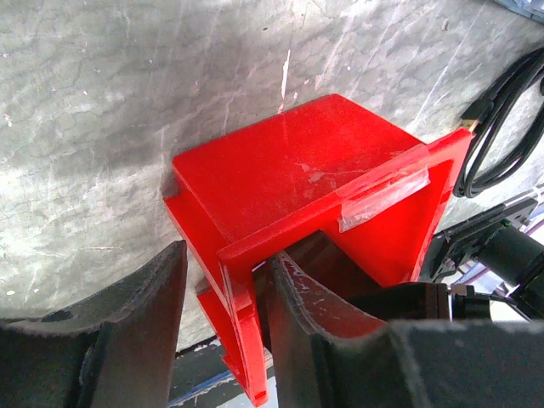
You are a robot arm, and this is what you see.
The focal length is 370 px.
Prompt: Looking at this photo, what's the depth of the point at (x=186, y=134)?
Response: 17.4 cm

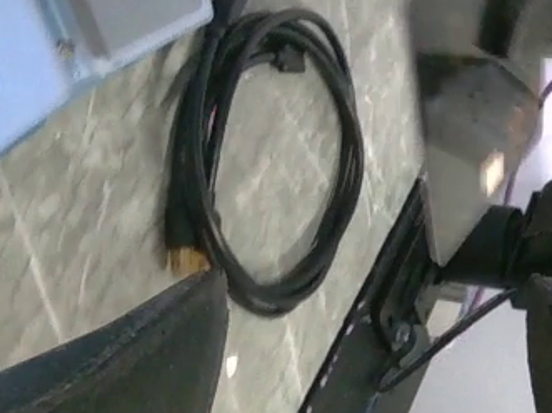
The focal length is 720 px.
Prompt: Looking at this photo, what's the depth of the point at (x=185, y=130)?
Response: 30.9 cm

